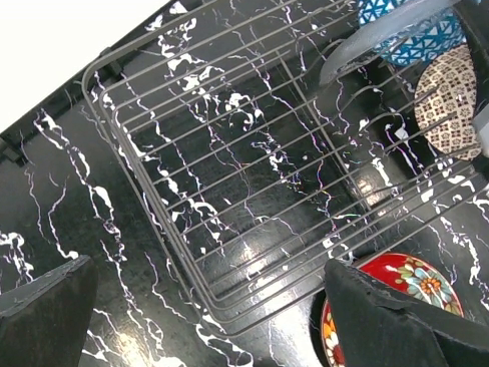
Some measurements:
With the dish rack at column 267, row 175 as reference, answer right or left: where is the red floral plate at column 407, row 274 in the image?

right

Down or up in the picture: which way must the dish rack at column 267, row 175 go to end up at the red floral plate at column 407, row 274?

down

